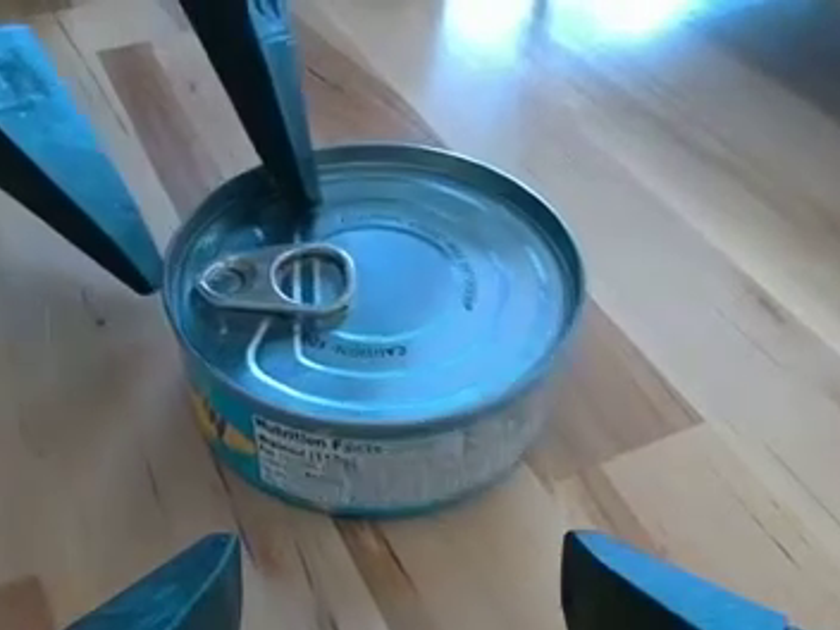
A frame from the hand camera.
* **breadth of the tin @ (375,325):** 8 cm.
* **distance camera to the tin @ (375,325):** 15 cm.
